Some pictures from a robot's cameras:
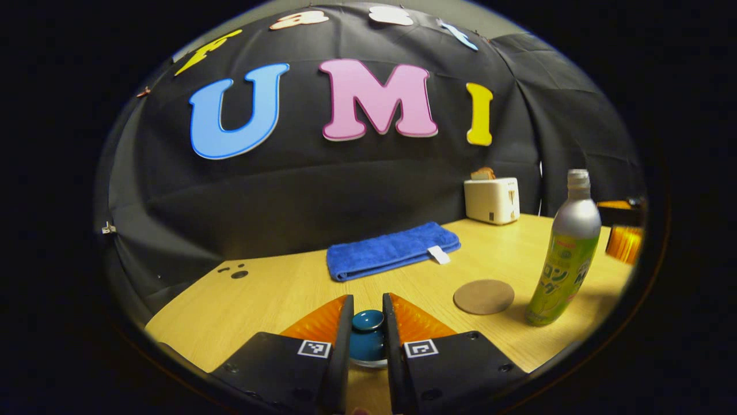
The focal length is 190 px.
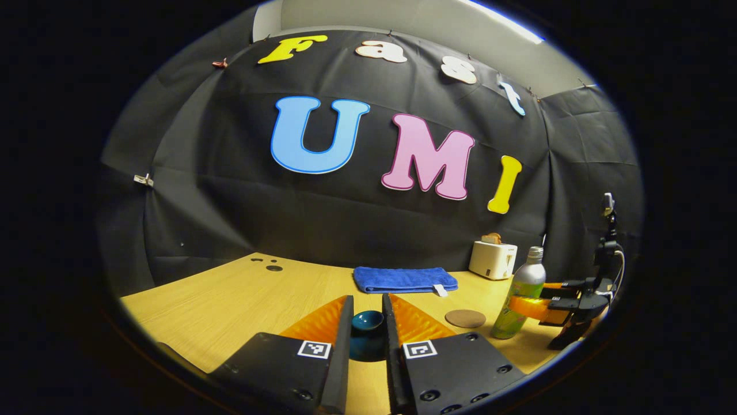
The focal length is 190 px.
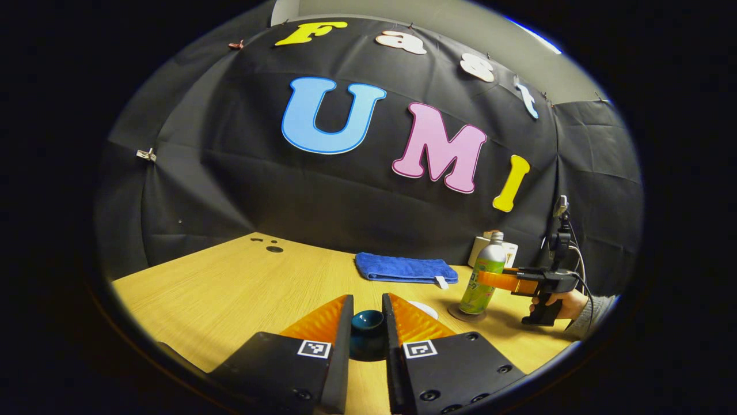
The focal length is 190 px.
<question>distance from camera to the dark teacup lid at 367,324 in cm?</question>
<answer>10.4 cm</answer>
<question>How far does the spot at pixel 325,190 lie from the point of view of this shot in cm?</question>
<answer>61.6 cm</answer>
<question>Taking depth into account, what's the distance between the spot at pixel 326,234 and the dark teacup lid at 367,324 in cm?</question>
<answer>58.3 cm</answer>
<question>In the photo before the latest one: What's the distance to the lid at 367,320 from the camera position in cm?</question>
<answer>10.9 cm</answer>
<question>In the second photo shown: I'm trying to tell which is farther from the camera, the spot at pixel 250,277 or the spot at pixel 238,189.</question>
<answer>the spot at pixel 238,189</answer>
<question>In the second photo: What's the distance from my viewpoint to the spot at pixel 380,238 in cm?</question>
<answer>68.3 cm</answer>
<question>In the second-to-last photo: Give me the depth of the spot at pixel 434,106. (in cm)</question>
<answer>65.3 cm</answer>
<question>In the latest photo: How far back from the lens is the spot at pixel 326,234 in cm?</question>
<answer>66.3 cm</answer>
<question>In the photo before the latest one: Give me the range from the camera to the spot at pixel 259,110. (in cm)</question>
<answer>50.2 cm</answer>
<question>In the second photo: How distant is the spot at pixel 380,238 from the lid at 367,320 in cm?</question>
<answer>57.6 cm</answer>
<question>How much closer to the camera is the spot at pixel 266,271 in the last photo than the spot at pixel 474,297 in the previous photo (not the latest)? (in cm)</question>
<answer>9.1 cm</answer>
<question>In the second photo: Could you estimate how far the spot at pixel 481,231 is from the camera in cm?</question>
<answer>74.9 cm</answer>
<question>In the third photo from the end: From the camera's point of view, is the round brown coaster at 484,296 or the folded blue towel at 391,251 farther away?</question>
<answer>the folded blue towel</answer>
